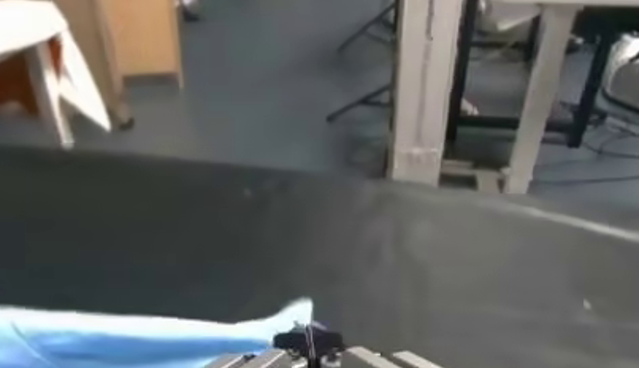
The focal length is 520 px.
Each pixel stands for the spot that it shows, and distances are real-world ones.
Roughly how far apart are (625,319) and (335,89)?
8.164 ft

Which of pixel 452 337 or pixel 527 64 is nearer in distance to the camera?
pixel 452 337

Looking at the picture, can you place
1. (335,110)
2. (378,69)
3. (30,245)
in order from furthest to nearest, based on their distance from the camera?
1. (378,69)
2. (335,110)
3. (30,245)

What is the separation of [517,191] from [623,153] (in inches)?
39.20

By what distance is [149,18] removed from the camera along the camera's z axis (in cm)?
251.3

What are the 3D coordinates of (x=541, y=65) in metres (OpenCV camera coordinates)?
(0.523, -0.278, 1.291)

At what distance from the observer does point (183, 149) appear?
88.05 inches

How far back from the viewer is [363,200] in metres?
0.472

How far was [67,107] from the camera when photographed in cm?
123.0

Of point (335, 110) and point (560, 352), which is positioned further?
point (335, 110)

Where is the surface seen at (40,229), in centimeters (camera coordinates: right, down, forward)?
(-24.4, 3.9, 43.5)

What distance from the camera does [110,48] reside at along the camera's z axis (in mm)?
2186

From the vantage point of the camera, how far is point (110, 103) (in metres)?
2.291

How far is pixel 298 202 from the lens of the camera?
47.2 cm

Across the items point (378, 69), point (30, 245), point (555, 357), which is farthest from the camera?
point (378, 69)

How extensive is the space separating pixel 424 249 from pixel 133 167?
0.979 feet

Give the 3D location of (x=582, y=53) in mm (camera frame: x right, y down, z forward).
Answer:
(1494, -742, 3124)

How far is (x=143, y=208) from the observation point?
46.1cm

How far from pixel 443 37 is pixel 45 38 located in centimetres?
86.3

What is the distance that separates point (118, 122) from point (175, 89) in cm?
53.7

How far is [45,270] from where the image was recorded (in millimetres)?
391

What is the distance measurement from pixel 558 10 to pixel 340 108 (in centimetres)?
127.6

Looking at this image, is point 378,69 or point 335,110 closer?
point 335,110
